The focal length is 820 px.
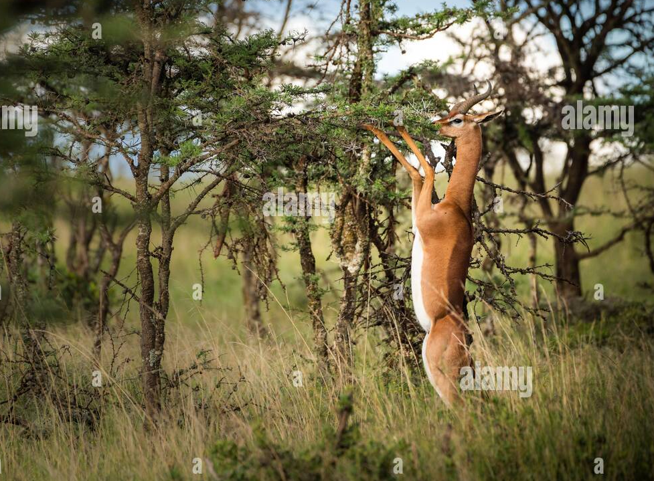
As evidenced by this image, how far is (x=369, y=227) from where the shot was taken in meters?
7.86

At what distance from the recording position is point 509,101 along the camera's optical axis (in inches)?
535

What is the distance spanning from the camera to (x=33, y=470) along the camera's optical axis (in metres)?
6.29

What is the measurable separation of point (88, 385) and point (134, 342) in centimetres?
262

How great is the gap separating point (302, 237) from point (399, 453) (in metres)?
3.25

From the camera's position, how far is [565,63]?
1473cm

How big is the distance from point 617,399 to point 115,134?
14.8ft

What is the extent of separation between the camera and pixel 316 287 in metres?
7.87

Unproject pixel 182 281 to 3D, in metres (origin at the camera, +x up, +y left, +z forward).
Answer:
(-0.93, 3.25, 18.39)

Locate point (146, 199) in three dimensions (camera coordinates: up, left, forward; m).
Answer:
(0.34, 1.45, 6.58)

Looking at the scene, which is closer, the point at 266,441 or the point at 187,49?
the point at 266,441

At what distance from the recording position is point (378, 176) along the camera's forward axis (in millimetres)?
7835

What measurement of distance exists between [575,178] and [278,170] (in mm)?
7660

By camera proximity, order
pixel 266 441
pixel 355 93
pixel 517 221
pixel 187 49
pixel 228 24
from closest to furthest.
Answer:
1. pixel 266 441
2. pixel 187 49
3. pixel 355 93
4. pixel 228 24
5. pixel 517 221

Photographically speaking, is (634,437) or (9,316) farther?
(9,316)

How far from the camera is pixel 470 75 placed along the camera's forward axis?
12595 millimetres

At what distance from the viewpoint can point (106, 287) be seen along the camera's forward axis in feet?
28.0

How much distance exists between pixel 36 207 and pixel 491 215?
384 inches

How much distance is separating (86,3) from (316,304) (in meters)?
4.08

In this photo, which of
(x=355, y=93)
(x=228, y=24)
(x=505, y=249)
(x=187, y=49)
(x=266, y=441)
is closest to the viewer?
(x=266, y=441)

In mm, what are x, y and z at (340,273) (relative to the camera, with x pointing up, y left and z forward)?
(-558, -226, 13988)

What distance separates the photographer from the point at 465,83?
12.7 metres

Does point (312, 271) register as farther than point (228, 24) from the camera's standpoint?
No
